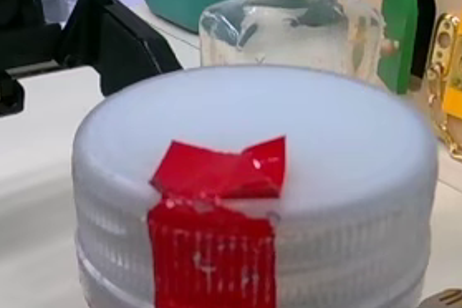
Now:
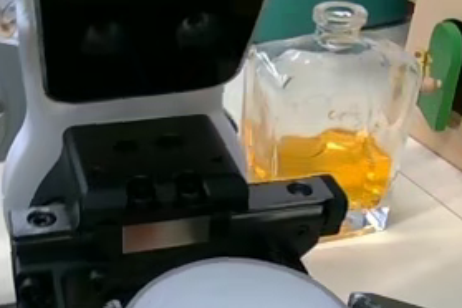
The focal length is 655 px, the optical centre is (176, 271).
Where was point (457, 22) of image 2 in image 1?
out of view
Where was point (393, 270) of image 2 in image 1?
hidden
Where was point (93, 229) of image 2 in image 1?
moved
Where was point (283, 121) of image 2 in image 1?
hidden
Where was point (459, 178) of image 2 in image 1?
hidden
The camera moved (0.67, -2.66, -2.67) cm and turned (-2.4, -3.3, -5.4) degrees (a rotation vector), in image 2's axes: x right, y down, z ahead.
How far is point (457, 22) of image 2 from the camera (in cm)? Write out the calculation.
In image 1: out of view, so can't triangulate
Depth by eye: about 45.4 cm
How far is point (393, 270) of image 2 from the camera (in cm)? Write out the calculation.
In image 1: hidden, so can't triangulate
Depth by eye: about 40.4 cm
